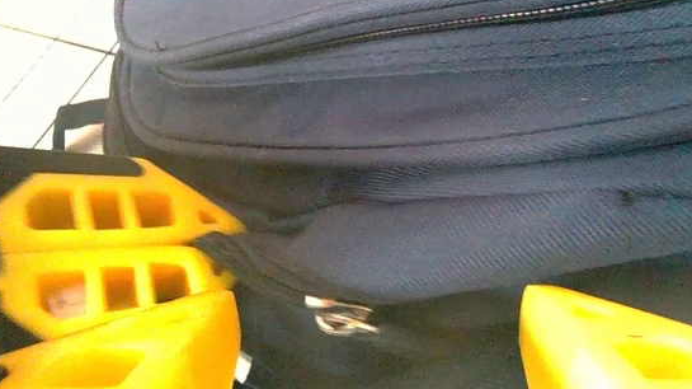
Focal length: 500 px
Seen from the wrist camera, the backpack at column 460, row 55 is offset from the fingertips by 0.019 metres right.
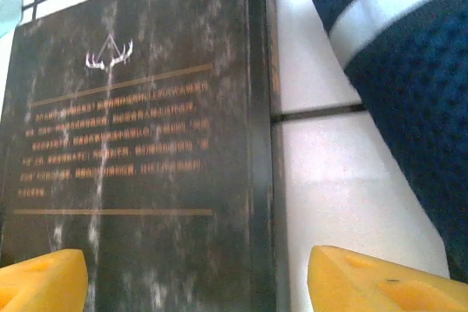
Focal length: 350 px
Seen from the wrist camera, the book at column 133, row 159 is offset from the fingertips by 0.024 metres left.
